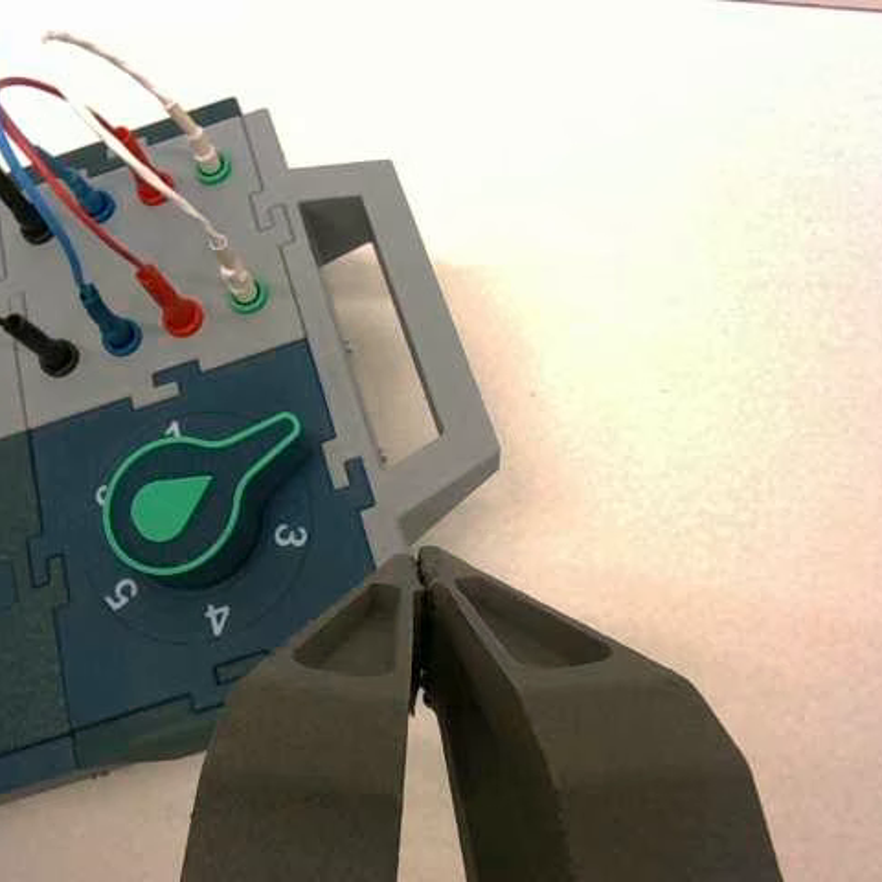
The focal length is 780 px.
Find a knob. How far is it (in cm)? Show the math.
Location: (192, 487)
Edge pixels: (104, 528), (275, 492)
Span in pixels = sqrt((275 - 104)**2 + (528 - 492)**2) = 175 px
Real span ~ 5.0 cm
Depth = focal length * real span / span in pixels = 780 * 5.0 / 175 = 22.3 cm
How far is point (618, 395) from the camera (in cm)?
33.1
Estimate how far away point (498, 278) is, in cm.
35.6
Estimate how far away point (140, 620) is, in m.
0.235
